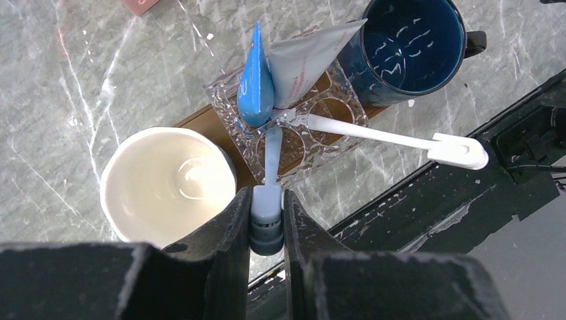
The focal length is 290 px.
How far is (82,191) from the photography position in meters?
0.30

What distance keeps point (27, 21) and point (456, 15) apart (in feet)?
1.32

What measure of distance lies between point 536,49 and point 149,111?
0.48 metres

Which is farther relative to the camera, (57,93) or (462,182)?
(462,182)

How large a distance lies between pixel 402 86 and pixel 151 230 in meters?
0.26

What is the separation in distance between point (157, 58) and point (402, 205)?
325 mm

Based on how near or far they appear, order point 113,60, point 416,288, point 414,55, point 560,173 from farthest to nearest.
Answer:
point 560,173, point 113,60, point 414,55, point 416,288

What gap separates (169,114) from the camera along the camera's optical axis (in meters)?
0.31

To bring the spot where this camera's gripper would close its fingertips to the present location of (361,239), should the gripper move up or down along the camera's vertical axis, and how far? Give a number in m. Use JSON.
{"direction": "down", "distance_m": 0.075}

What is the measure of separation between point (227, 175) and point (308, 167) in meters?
0.07

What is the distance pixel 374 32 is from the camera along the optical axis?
0.959ft

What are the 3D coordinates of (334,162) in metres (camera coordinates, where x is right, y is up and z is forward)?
(0.060, -0.001, 0.335)

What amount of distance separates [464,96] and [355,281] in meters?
0.40

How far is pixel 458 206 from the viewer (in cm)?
35.5

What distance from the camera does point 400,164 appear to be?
346 millimetres

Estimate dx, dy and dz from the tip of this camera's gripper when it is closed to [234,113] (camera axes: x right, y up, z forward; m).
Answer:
(-0.030, 0.054, 0.067)

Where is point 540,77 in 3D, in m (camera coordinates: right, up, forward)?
(0.333, 0.108, 0.366)

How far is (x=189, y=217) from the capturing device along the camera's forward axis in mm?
231

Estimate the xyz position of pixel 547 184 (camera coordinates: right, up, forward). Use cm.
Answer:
(34.1, -2.9, 36.7)

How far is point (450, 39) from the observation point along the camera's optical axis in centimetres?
23.8

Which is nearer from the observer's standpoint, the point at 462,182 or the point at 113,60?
the point at 113,60

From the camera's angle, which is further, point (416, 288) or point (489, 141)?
point (489, 141)

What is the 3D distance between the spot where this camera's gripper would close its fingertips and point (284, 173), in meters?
0.07

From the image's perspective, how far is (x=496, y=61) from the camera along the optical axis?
35.8 centimetres

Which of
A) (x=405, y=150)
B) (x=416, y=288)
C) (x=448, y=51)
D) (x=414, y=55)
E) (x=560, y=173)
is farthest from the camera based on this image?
(x=560, y=173)

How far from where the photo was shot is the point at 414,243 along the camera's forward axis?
0.35 m

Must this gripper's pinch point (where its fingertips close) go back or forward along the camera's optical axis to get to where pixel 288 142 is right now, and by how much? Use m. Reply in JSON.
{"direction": "forward", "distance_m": 0.073}
